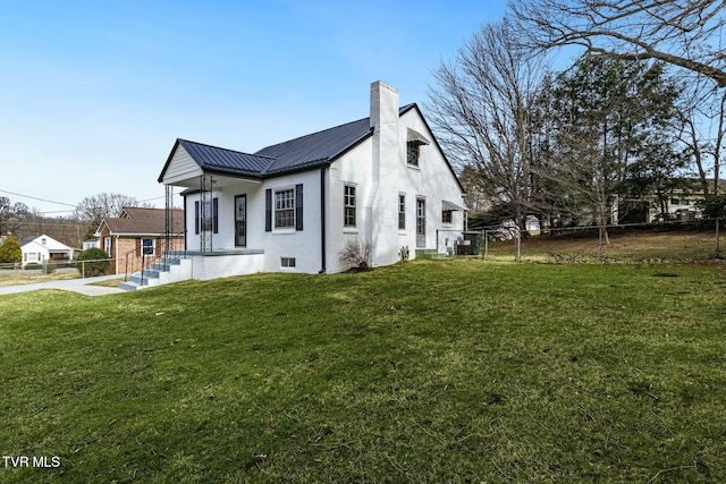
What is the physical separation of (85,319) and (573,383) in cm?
825

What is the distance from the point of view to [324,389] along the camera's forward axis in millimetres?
3277

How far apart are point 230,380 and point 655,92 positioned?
23344 millimetres

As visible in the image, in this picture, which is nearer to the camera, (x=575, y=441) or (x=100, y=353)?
(x=575, y=441)

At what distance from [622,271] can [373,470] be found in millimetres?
9064

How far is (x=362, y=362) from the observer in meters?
3.86

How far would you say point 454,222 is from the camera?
662 inches

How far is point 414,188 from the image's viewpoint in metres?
14.2

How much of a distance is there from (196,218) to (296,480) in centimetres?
1621

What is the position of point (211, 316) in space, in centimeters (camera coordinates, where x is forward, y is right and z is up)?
(655, -284, -141)

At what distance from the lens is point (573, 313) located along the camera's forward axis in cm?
511

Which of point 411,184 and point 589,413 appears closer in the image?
point 589,413

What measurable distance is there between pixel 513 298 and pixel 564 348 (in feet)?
7.85

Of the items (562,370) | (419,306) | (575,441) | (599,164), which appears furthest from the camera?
(599,164)

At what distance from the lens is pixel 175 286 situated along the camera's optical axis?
34.8ft

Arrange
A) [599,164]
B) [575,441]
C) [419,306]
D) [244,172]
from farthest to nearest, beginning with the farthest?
[599,164] → [244,172] → [419,306] → [575,441]

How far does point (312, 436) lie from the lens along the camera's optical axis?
256 cm

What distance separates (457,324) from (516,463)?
287 cm

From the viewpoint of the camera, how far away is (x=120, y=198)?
1960 inches

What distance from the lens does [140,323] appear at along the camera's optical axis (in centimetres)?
639

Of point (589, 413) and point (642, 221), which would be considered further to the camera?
point (642, 221)

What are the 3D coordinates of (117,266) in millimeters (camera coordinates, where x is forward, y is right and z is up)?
(23438, -16517, -1678)

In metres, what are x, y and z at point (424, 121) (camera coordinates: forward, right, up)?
(14.86, 2.64, 5.13)
